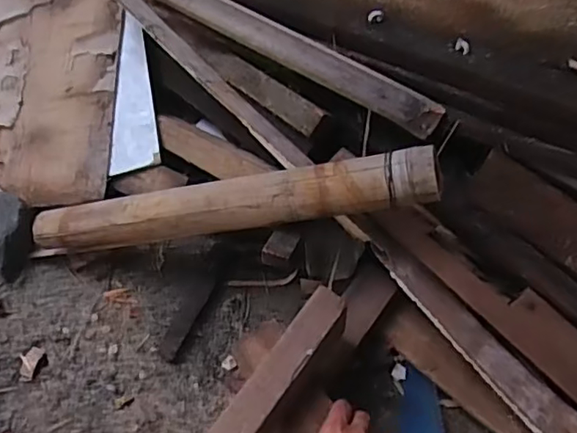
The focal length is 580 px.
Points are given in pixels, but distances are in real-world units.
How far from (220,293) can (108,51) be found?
42.0cm

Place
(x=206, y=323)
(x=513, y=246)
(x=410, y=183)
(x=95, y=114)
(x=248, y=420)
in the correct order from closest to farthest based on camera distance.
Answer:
(x=248, y=420)
(x=410, y=183)
(x=513, y=246)
(x=206, y=323)
(x=95, y=114)

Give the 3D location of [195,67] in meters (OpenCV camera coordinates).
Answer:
(-0.126, -0.202, 0.783)

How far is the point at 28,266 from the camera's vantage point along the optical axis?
818mm

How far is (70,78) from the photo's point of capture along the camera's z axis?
896 millimetres

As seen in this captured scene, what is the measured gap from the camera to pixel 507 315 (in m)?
0.69

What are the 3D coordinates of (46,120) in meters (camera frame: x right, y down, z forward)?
(-0.374, -0.148, 0.885)

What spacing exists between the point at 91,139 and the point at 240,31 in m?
0.28

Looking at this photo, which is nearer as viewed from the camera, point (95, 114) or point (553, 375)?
point (553, 375)

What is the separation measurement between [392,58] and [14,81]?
593mm

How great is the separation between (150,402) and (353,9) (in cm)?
57.1

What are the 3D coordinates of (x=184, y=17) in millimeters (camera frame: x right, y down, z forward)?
(-150, -287, 832)

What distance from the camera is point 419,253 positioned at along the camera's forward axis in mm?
721

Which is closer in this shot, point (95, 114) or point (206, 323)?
point (206, 323)

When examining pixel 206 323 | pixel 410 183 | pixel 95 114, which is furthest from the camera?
pixel 95 114

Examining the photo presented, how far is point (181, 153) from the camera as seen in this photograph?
844mm

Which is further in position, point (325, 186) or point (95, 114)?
point (95, 114)

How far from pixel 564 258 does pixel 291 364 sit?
352 mm

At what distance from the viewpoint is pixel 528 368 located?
2.293ft

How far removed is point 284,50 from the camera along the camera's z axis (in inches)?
30.72

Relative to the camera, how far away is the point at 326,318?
0.62m

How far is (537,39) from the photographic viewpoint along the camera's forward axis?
71.5 cm

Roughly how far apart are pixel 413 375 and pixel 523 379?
12.6 cm
